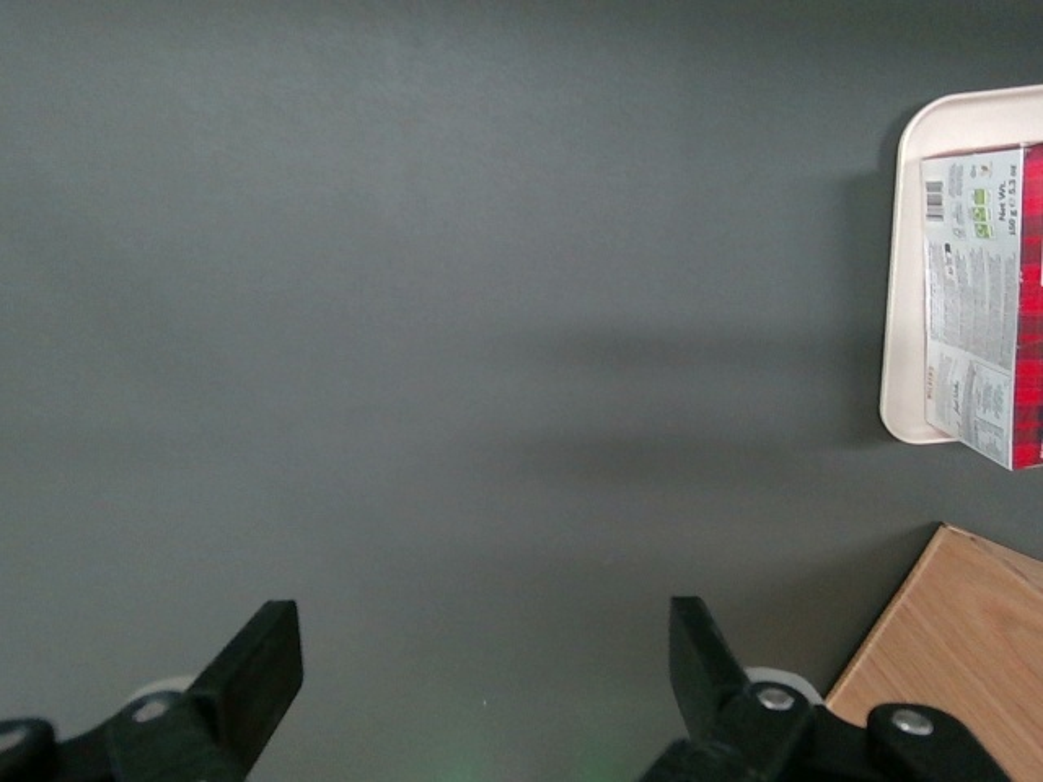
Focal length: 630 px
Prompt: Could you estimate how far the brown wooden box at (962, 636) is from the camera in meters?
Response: 0.489 meters.

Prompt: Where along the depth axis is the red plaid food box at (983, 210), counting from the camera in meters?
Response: 0.414 meters.

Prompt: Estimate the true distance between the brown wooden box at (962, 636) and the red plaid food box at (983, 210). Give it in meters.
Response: 0.320 meters.

